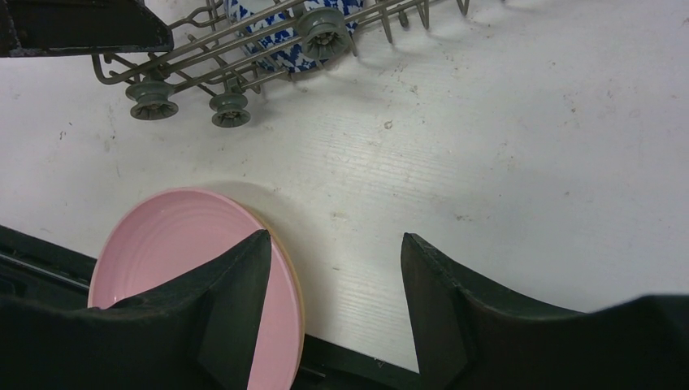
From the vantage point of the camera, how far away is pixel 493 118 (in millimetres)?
258

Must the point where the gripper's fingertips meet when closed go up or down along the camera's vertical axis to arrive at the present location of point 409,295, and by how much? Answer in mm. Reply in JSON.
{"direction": "down", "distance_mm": 19}

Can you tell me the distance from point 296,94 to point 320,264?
143 mm

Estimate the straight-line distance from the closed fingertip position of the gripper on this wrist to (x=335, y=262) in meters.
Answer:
0.134

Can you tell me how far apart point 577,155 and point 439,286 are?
21.0 centimetres

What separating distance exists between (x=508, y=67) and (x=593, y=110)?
65 millimetres

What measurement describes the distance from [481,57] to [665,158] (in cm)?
13.8

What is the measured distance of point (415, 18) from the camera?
11.00 inches

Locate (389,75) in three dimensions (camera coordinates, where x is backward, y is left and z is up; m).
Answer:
(-0.281, -0.038, 0.095)

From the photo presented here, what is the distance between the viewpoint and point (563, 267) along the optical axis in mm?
238

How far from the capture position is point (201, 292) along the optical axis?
0.082 meters

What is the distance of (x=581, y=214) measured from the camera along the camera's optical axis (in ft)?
0.782

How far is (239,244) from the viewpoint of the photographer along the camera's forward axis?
0.125m

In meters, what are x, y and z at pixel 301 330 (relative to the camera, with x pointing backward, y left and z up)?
(-0.247, 0.028, -0.095)

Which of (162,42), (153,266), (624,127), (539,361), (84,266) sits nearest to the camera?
(539,361)

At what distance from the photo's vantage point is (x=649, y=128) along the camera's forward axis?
0.233m

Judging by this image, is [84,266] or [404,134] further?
[84,266]

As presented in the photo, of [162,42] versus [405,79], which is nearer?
[162,42]

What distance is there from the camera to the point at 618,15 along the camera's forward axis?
0.243 meters

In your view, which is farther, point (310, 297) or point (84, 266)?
point (84, 266)

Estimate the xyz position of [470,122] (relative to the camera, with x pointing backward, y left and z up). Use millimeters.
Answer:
(-262, -96, 54)

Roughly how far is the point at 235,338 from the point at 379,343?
0.624ft

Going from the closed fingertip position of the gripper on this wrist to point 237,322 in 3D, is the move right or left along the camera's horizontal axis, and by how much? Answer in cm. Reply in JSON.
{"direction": "left", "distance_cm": 2.7}

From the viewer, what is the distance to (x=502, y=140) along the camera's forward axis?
25.5 centimetres

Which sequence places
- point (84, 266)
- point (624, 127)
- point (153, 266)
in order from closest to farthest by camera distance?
point (624, 127)
point (153, 266)
point (84, 266)

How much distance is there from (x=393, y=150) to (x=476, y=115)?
0.217ft

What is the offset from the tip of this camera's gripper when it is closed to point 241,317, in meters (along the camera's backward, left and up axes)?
(0.045, 0.027, -0.018)
